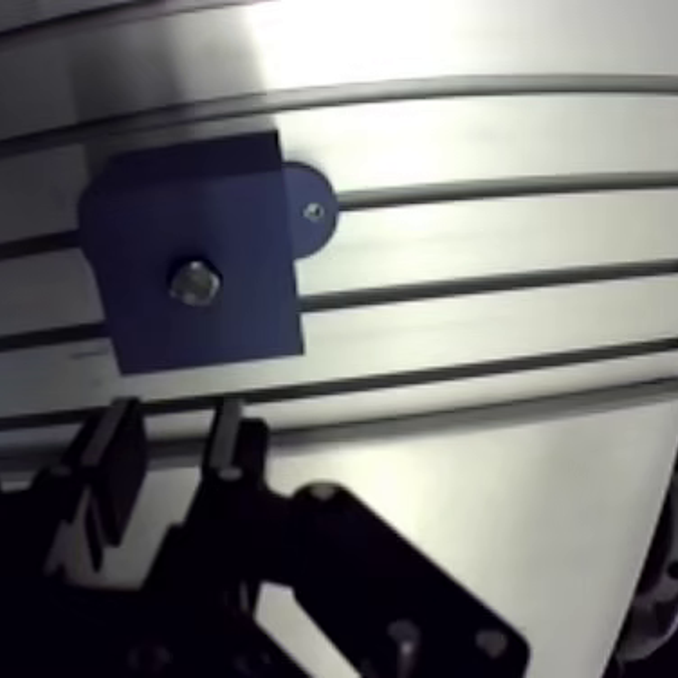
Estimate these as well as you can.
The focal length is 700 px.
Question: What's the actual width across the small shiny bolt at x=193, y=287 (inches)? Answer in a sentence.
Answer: The physical width of the small shiny bolt at x=193, y=287 comes out to 0.7 inches.

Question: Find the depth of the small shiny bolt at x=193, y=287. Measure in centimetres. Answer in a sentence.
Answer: The distance between the lens and the small shiny bolt at x=193, y=287 is 24.8 centimetres.

